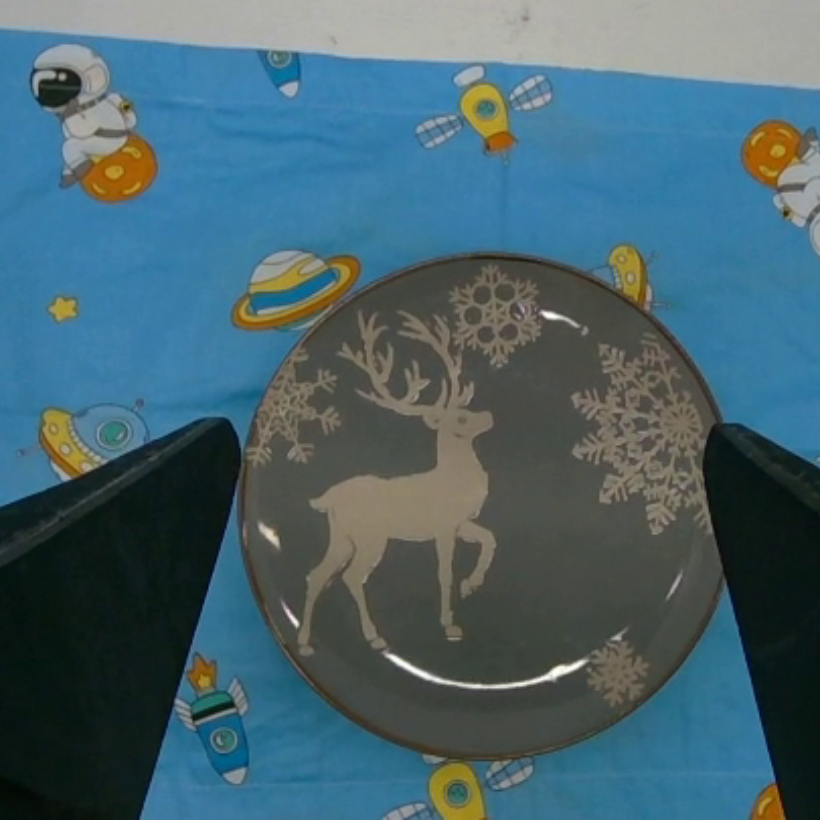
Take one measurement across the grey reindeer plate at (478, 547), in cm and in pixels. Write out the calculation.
Actual size ≈ 21.2 cm
Opposite edges: (474, 255), (486, 757)
Size in pixels = √((486 - 474)² + (757 - 255)²) = 502 px
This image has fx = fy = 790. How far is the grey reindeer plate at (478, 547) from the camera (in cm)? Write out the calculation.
Distance = focal length × actual size / size in pixels = 790 × 21.2 / 502 = 33.4 cm
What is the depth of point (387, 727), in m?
0.32
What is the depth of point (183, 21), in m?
0.38
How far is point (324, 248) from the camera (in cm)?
36.4
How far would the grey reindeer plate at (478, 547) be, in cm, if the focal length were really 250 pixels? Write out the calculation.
Distance = focal length × actual size / size in pixels = 250 × 21.2 / 502 = 10.6 cm
